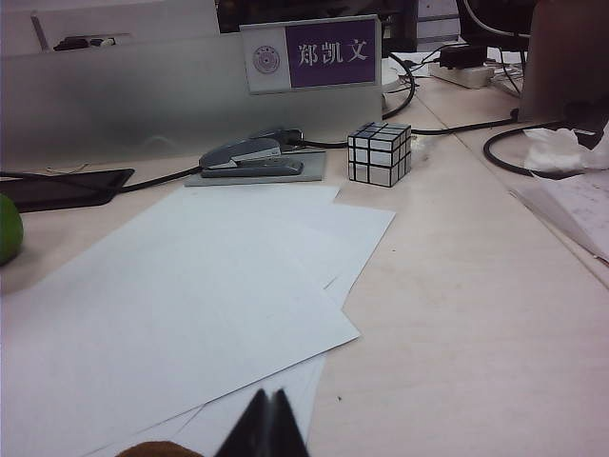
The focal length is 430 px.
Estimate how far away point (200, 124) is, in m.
0.645
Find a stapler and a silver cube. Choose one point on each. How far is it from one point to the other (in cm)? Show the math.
Stapler: at (253, 157), depth ≈ 56.3 cm
Silver cube: at (379, 151), depth ≈ 49.7 cm
Offset in the image plane ≈ 15.3 cm
Depth offset = 56.3 − 49.7 = 6.6 cm
Straight-line distance = √(offset in the image plane² + depth offset²) = √(15.3² + 6.6²) = 16.7 cm
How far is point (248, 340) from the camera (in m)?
0.314
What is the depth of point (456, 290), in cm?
34.2
